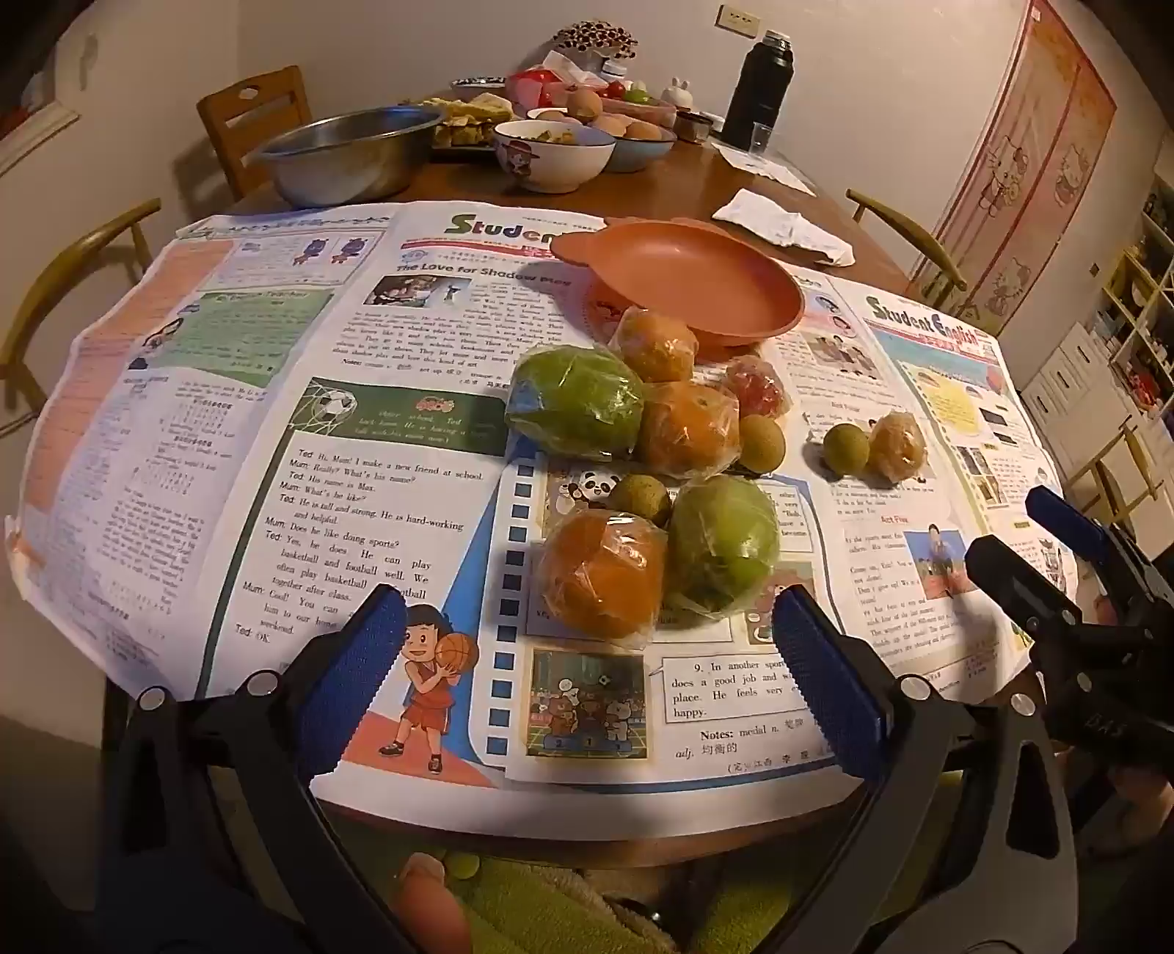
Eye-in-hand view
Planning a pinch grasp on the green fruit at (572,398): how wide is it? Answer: roughly 50 mm
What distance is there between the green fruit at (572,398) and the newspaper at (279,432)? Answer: roughly 135 mm
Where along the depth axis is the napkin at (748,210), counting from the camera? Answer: roughly 438 mm
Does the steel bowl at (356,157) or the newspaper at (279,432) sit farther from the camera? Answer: the steel bowl
